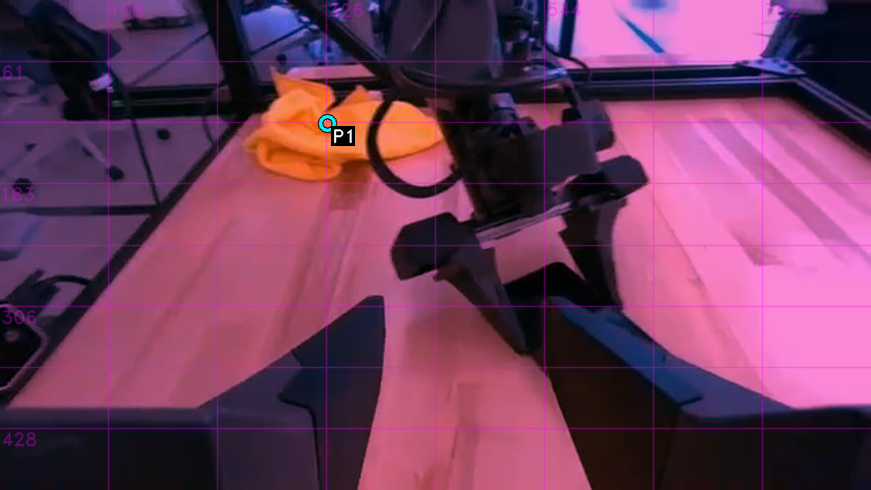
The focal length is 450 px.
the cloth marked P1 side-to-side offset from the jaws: 130mm left
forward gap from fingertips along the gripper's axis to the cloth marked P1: 422mm
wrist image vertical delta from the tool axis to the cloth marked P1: 8mm up
